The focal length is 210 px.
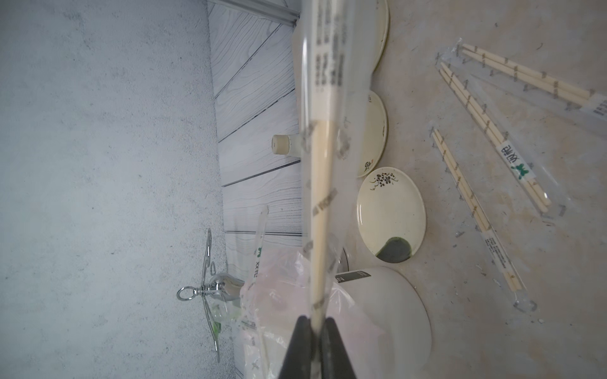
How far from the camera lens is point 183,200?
0.557 metres

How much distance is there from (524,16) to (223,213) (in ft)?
2.080

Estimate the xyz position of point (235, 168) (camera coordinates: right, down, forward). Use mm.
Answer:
(-220, -87, 619)

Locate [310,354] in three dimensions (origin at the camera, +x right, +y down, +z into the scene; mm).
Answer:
(0, 48, 71)

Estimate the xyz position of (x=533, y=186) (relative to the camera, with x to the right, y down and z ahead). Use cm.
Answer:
(21.1, -1.3, 20.1)

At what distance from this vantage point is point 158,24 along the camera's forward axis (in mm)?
549

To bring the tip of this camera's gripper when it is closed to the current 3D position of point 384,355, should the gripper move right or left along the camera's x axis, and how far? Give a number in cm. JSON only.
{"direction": "right", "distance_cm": 7.2}

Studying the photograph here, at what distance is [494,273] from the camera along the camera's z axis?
0.231 m

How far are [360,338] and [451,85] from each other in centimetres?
29.1

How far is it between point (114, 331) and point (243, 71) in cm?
70.1

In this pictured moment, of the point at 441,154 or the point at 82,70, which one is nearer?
the point at 441,154

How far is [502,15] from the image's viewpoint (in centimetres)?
21.4

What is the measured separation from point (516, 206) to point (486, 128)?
0.082 metres

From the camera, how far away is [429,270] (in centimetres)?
29.8

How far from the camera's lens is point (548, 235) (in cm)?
19.3

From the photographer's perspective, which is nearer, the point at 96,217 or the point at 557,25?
the point at 557,25

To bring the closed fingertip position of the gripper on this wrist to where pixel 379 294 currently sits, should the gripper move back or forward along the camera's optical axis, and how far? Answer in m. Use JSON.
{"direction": "forward", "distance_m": 0.193}

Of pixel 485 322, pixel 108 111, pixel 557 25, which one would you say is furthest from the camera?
pixel 108 111

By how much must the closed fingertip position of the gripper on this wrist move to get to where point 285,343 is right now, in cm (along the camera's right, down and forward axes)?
(-2.5, 7.6, 10.6)

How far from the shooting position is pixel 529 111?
0.201m

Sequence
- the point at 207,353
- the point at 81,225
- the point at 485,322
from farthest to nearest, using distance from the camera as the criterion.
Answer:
1. the point at 207,353
2. the point at 81,225
3. the point at 485,322

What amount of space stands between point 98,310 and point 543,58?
808mm

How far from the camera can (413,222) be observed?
30.9 cm

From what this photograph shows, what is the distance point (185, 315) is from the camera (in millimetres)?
544

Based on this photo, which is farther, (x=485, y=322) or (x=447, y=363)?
(x=447, y=363)

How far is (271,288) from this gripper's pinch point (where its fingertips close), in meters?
0.156

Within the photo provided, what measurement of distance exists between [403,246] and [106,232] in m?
0.622
